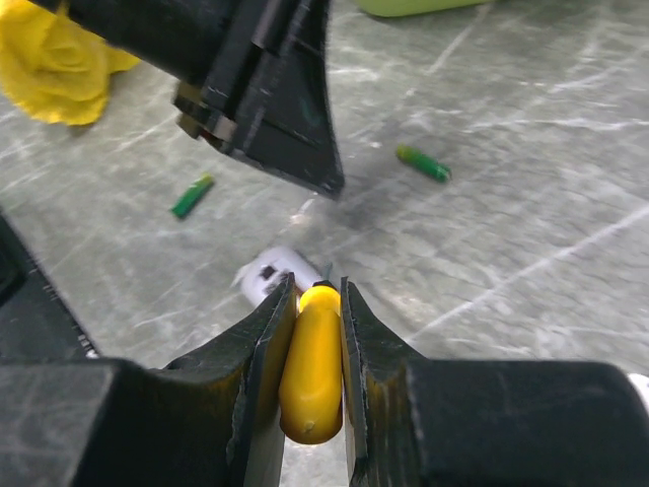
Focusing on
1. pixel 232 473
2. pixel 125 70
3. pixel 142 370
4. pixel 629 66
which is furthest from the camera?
pixel 125 70

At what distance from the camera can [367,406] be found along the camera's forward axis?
0.217ft

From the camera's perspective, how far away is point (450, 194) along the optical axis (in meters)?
0.279

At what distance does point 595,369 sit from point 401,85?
1.069ft

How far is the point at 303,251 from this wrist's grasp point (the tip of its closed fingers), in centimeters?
14.0

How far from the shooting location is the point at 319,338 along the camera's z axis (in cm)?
12.2

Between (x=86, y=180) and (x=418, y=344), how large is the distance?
332 millimetres

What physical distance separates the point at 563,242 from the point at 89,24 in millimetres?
273

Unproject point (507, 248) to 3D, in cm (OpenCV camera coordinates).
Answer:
(11.2, 0.4, 25.5)

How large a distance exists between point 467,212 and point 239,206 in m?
0.172

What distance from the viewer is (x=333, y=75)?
34.9cm

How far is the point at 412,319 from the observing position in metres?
0.251

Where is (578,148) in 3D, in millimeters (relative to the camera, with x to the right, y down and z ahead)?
(168, -63, 270)

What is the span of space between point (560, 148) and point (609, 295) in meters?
0.105

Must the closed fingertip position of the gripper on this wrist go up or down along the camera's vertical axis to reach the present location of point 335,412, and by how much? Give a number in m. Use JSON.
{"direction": "down", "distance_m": 0.025}

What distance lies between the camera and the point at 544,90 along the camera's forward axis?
294 mm

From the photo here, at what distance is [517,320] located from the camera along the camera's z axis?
0.775ft

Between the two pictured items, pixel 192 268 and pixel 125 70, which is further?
pixel 125 70

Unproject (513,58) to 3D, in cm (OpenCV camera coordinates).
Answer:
(14.3, -14.4, 31.2)

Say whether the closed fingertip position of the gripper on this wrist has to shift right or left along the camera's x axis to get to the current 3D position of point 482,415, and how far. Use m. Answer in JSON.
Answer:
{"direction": "right", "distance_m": 0.017}

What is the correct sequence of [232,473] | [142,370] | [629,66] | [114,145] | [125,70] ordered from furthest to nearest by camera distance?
[125,70], [114,145], [629,66], [232,473], [142,370]

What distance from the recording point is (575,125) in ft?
0.909

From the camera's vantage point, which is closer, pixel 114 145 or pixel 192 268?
pixel 192 268

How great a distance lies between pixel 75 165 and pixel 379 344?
40.3cm

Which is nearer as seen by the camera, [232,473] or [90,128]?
[232,473]

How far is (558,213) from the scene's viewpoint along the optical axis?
0.839 feet

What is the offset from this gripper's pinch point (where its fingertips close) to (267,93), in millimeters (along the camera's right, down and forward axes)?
(-24, -85, 31)
